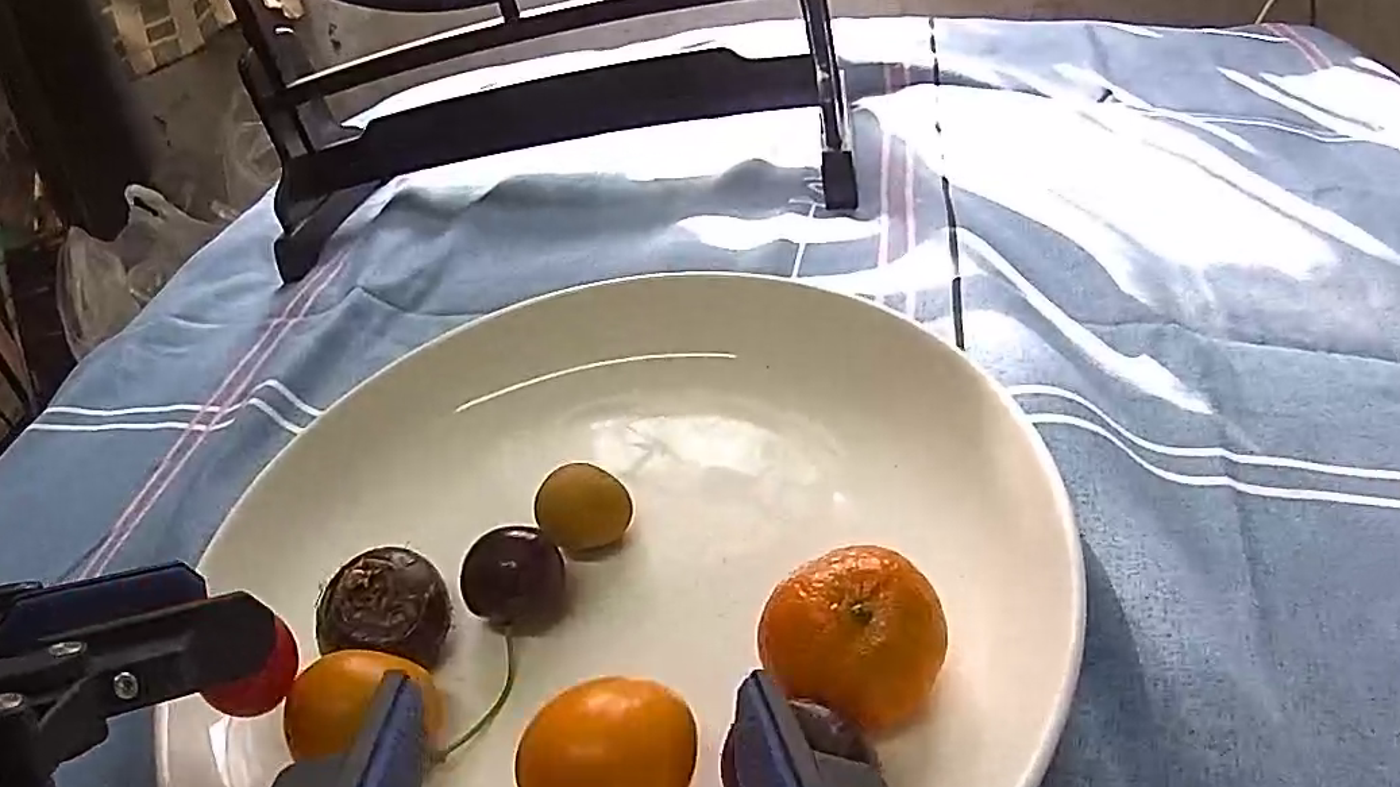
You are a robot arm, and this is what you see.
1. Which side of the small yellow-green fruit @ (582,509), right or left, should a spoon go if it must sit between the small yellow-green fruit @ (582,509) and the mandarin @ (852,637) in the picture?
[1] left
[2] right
2
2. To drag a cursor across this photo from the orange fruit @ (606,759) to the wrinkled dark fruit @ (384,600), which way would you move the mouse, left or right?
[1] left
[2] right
1
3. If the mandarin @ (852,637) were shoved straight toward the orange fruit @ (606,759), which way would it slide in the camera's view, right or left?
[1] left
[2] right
1
